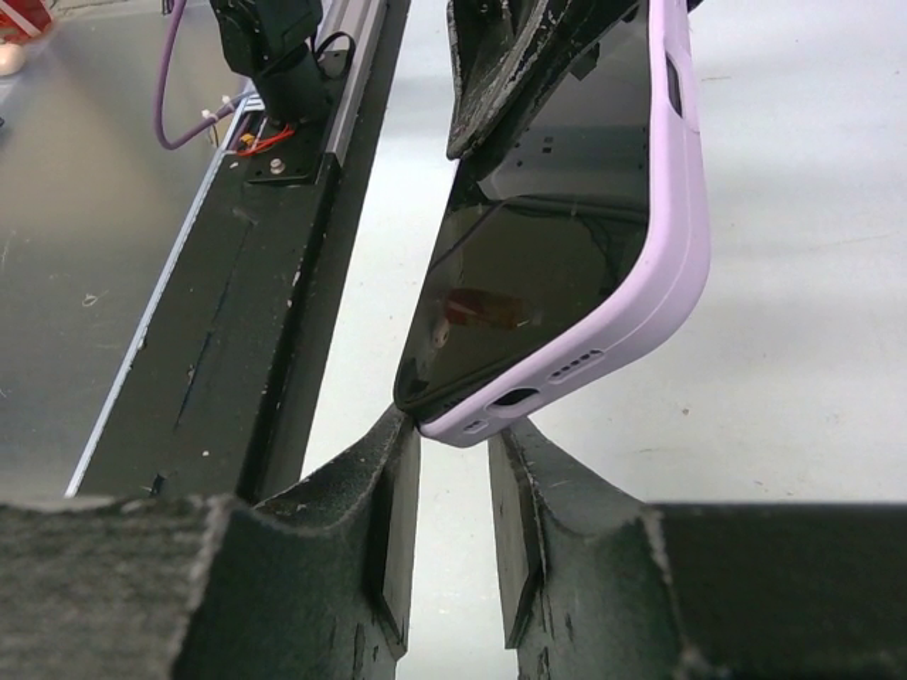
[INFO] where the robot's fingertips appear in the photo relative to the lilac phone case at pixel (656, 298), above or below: below
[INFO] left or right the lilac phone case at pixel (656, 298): right
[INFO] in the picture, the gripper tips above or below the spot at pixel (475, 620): above
